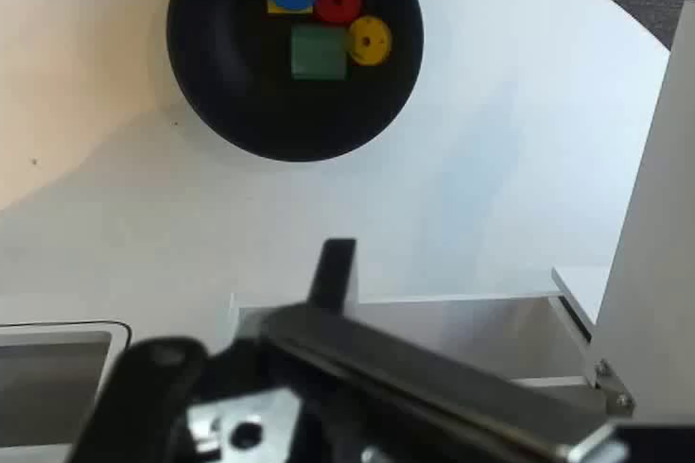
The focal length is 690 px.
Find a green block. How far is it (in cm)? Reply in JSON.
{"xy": [318, 42], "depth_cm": 49.8}
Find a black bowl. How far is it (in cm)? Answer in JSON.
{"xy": [296, 120], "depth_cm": 51.4}
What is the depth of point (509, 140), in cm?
58.1
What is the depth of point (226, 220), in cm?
57.2
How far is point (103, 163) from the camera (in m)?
0.54
